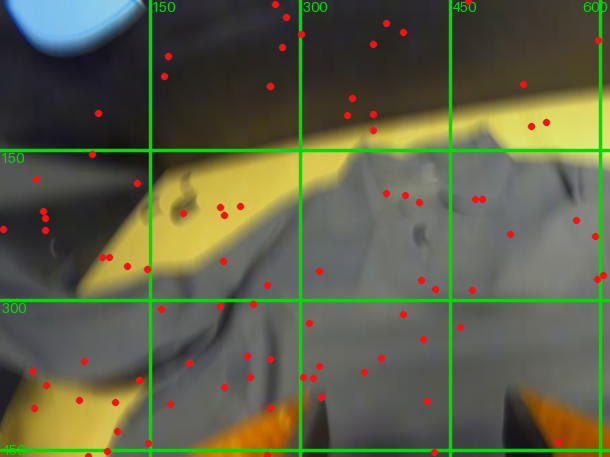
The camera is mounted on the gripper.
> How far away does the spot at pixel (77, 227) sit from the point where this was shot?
30.9 inches
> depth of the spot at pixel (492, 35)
17.6 inches
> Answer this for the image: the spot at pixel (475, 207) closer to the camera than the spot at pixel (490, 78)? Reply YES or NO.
YES
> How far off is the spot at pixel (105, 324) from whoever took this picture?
16.8 inches
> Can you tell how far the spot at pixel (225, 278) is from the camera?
18.8 inches
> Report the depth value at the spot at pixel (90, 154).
27.1 inches
